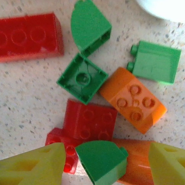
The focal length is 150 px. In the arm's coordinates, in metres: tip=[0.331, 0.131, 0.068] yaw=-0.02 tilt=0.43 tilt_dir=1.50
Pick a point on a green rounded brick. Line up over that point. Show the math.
Green rounded brick: at (102, 159)
Where the gripper would land: (105, 132)
Error right in the picture ≈ -0.004 m
Error up in the picture ≈ -0.015 m
Picture right, in the arm's axes = (cos(yaw), sin(yaw)) = (cos(-0.02), sin(-0.02)) = (1.000, -0.020)
Picture up, in the arm's axes = (-sin(yaw), cos(yaw)) = (0.020, 1.000)
Move = error right × picture right + error up × picture up = -0.004 × (1.000, -0.020) + (-0.015) × (0.020, 1.000) = (-0.004, -0.015) m
New position = tip + move = (0.331, 0.131) + (-0.004, -0.015) = (0.327, 0.116) m
Distance to move = √((-0.004)² + (-0.015)²) = 0.016 m
Lined up before the move (within 0.02 m)? 0.016 < 0.02, so yes
